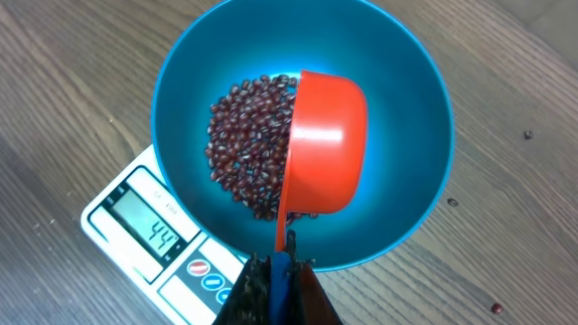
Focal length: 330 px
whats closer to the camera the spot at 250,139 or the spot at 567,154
the spot at 250,139
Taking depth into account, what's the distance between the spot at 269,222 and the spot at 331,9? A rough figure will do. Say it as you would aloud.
six inches
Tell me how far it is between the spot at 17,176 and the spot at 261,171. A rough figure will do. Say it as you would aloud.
eight inches
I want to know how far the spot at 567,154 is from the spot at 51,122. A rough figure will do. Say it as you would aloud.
eighteen inches
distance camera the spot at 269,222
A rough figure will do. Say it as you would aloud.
nine inches
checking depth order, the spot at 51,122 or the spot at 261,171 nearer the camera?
the spot at 261,171
